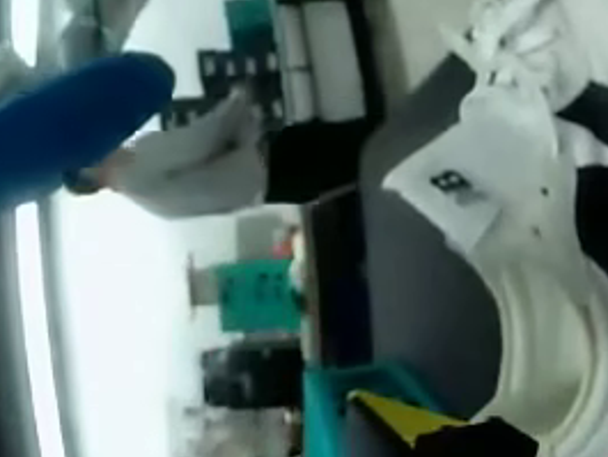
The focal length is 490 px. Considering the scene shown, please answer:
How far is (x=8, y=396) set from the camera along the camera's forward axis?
9.391 feet

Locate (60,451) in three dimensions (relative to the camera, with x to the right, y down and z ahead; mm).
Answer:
(-1639, 1633, 2887)

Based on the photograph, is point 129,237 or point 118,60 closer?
point 118,60

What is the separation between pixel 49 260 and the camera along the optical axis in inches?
121.63

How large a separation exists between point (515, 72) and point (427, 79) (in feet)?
1.166

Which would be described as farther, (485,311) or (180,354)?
(180,354)

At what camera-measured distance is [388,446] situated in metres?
0.088

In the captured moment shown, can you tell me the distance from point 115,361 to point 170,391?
1.460ft

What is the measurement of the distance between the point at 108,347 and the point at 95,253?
0.678 meters

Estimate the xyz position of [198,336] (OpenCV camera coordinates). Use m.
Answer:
(-0.687, 0.726, 3.138)

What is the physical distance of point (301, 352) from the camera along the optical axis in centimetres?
274.8

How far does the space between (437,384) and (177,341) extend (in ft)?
9.190

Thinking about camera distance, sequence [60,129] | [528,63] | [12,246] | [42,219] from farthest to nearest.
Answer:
[42,219], [12,246], [60,129], [528,63]

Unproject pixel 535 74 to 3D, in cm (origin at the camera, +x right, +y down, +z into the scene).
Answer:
(10.9, -6.6, 19.6)

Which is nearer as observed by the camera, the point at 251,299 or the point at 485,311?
the point at 485,311

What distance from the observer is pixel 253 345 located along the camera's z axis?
283.8 cm

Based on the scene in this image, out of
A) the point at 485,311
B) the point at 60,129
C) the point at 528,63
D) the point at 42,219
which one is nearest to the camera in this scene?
the point at 528,63

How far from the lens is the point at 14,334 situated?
2836mm

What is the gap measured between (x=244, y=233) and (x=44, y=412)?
1.840 m

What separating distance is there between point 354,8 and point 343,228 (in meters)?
1.591

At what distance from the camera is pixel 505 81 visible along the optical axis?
209 millimetres

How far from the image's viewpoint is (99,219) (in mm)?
3100

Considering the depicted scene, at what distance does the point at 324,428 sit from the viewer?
54.5 centimetres
